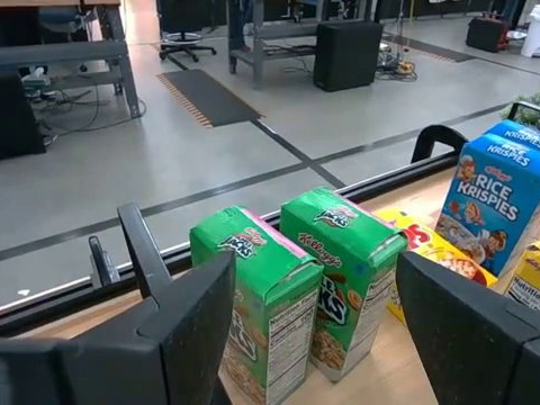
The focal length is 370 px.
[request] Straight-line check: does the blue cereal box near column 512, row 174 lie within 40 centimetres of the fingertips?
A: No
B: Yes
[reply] B
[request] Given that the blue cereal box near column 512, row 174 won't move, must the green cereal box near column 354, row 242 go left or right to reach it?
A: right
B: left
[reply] A
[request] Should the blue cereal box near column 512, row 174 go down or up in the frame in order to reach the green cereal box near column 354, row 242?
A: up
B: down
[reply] B
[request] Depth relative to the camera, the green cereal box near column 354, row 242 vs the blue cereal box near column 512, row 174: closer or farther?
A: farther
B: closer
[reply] B
